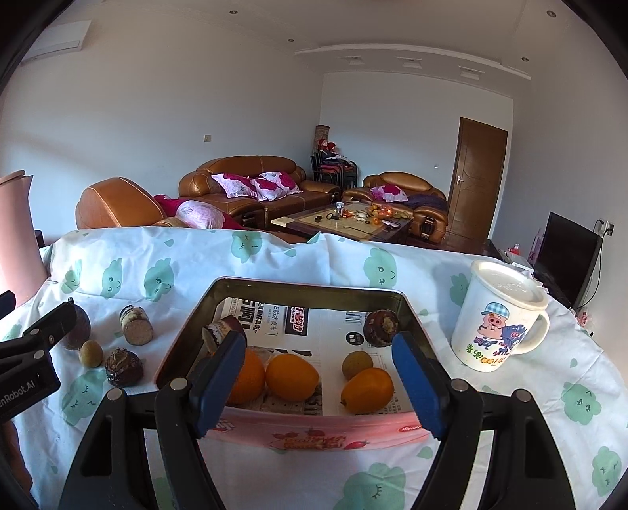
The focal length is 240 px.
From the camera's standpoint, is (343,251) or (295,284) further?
(343,251)

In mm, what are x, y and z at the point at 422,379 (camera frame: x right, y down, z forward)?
(38, 42, 70)

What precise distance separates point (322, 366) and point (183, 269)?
0.20 meters

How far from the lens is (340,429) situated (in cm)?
11.3

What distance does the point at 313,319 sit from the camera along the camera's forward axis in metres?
0.26

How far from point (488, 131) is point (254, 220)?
4.04 meters

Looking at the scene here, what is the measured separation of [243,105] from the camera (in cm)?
271.3

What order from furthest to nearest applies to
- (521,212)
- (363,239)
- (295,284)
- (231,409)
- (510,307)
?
(521,212) > (363,239) > (295,284) > (510,307) > (231,409)

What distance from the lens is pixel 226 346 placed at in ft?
0.28

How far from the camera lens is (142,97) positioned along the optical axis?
60.52 inches

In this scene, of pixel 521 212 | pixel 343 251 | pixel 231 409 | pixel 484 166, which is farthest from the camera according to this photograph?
pixel 484 166

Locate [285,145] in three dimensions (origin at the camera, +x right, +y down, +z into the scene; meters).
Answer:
(-0.461, -1.801, 3.688)

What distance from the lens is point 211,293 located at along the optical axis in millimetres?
225

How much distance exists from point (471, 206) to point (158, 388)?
454.8cm

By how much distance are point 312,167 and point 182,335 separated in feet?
14.43

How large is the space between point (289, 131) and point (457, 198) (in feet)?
10.03

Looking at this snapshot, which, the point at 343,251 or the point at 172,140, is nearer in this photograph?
the point at 343,251

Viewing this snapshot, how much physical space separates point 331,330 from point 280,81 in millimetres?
4008

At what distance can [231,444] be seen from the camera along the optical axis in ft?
0.40

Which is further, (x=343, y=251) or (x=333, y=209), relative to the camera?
(x=333, y=209)

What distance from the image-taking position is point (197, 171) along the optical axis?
2368 mm

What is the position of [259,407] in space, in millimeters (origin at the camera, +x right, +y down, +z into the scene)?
(-42, 114, 154)

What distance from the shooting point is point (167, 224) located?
39.95 inches
